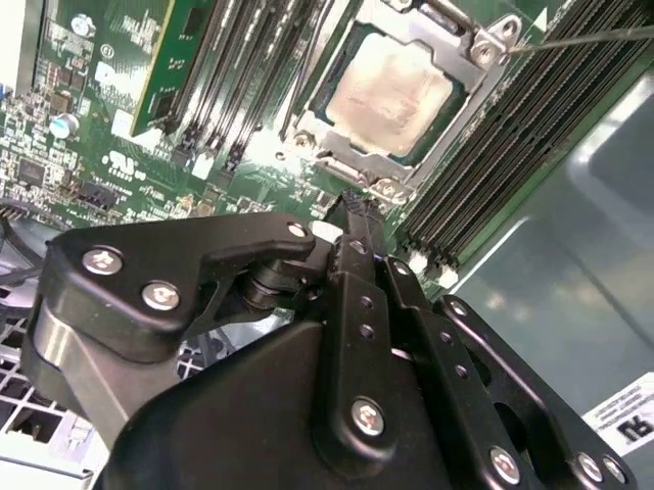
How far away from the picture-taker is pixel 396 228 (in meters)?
0.216

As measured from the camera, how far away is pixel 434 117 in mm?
175

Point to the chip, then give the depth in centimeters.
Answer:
(387,93), 16.8 centimeters

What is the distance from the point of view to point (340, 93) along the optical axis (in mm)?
168

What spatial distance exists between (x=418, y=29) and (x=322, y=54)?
0.039 meters

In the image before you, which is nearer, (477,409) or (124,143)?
(477,409)

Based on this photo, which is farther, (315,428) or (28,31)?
(28,31)

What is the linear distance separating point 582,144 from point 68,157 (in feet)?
0.794

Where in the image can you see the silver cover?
(353,169)

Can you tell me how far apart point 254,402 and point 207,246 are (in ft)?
0.123

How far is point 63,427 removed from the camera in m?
0.204

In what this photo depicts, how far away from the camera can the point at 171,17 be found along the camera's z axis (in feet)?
0.425

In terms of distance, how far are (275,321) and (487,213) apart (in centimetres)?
14.9

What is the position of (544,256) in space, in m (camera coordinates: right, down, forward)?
(0.100, 0.006, 0.183)

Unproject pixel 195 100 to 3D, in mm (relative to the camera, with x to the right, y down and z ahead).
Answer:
(-56, -61, 174)

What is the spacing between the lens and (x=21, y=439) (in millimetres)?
191

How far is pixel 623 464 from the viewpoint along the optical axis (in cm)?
8.4

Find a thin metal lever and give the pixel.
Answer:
(582, 38)

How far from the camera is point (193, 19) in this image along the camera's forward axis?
0.143 metres

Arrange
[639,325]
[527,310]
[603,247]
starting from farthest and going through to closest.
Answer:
[527,310] > [603,247] > [639,325]
